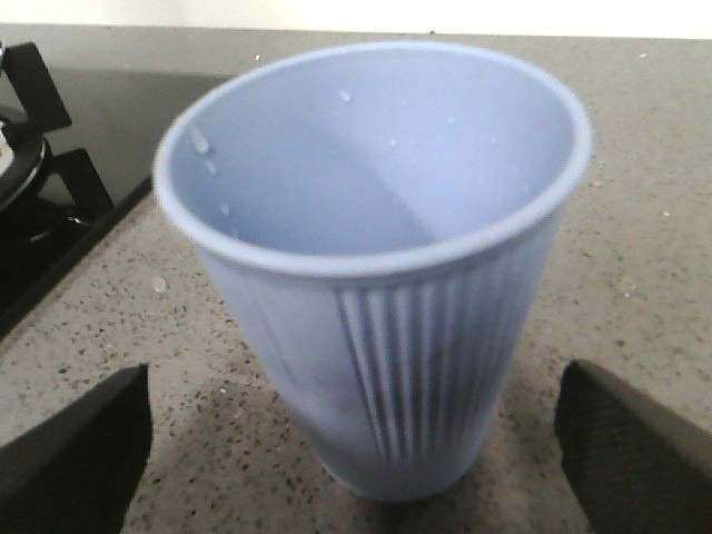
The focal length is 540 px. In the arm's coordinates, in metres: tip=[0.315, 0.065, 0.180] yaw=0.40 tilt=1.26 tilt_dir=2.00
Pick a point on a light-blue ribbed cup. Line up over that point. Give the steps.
Light-blue ribbed cup: pixel (367, 195)
Going straight down, the gripper lands at: (364, 408)
Error right in the image ≈ 0.005 m
Error up in the image ≈ 0.060 m
Image right, in the arm's axes = (cos(yaw), sin(yaw)) = (cos(0.40), sin(0.40)) = (0.921, 0.389)
Image up, in the arm's axes = (-sin(yaw), cos(yaw)) = (-0.389, 0.921)
Move = error right * image right + error up * image up = 0.005 * (0.921, 0.389) + 0.060 * (-0.389, 0.921) = (-0.019, 0.057) m
Target = tip + move = (0.315, 0.065) + (-0.019, 0.057) = (0.296, 0.122) m
Distance to move = sqrt((-0.019)^2 + 0.057^2) = 0.060 m
Already lined up (within 0.02 m)? 0.060 >= 0.02, so no
